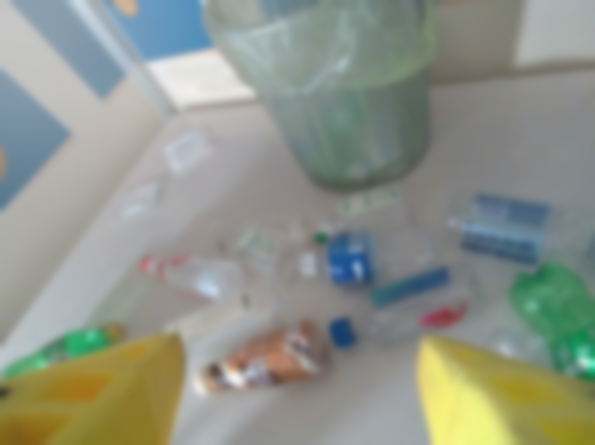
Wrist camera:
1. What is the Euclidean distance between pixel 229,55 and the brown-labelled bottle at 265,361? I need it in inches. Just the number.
13.1
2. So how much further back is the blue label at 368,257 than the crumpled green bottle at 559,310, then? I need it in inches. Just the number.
3.9
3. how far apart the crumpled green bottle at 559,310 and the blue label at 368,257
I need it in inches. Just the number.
7.2
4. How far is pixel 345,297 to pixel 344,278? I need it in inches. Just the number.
1.5
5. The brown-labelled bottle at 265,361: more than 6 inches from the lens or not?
Yep.
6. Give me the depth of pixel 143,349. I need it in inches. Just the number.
3.2
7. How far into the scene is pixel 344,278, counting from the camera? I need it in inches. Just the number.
16.9
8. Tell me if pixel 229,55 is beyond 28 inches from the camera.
Nope.
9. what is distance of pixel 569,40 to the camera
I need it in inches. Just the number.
21.0
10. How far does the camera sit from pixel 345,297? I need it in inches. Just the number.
17.9
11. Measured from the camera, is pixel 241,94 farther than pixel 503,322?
Yep.
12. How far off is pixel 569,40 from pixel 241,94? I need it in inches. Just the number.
24.6
